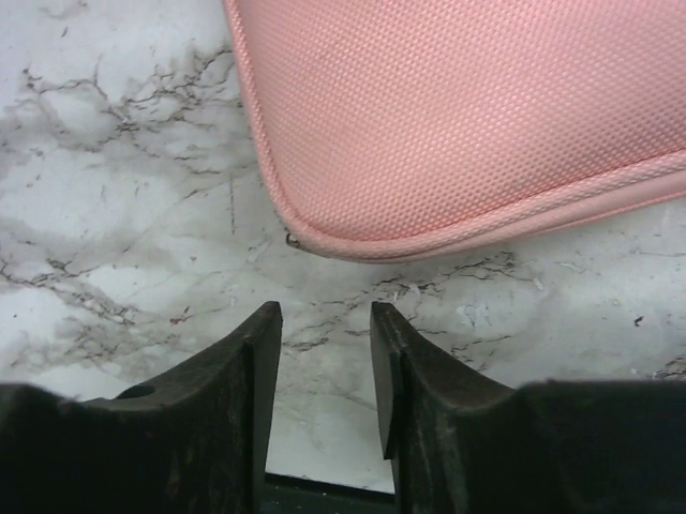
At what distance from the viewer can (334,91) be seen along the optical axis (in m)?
0.10

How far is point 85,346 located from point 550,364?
0.25 m

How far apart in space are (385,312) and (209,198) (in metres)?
0.14

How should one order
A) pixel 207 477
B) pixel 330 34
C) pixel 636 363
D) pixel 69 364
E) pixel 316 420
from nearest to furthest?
pixel 207 477, pixel 330 34, pixel 636 363, pixel 316 420, pixel 69 364

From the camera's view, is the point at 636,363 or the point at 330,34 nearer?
the point at 330,34

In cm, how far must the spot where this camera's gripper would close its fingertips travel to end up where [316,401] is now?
8.1

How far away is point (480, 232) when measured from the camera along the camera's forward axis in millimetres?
101

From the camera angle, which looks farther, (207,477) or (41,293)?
(41,293)

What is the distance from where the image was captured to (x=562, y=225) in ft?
0.33

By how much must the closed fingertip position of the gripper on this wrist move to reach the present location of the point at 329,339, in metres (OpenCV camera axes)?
(-0.001, 0.022, 0.060)

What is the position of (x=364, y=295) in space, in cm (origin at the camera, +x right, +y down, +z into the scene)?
(1.0, 1.8, 20.6)

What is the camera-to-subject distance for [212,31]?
8.99 inches

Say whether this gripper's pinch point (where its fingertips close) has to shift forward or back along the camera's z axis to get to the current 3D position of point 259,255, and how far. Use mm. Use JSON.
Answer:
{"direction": "forward", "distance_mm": 70}

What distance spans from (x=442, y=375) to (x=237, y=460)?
0.145 feet

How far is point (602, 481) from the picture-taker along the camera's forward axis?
3.0 cm

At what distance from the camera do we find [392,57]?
10.2cm

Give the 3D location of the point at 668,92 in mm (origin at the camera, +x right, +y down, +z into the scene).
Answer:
(69, -36, 90)

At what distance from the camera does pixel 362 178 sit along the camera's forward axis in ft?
0.34

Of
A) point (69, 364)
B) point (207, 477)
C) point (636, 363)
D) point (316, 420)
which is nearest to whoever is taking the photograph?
point (207, 477)

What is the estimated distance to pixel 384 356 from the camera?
10.7 cm

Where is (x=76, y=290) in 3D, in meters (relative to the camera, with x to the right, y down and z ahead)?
(-0.157, 0.019, 0.245)

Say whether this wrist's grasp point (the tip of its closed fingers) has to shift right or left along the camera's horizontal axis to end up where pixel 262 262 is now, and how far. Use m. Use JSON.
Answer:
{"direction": "left", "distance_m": 0.036}

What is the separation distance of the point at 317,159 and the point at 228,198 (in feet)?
0.42

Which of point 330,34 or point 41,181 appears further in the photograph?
point 41,181

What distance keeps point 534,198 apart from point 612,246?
4.35 inches

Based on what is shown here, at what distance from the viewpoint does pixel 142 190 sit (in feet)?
0.77

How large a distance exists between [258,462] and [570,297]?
14.8 centimetres
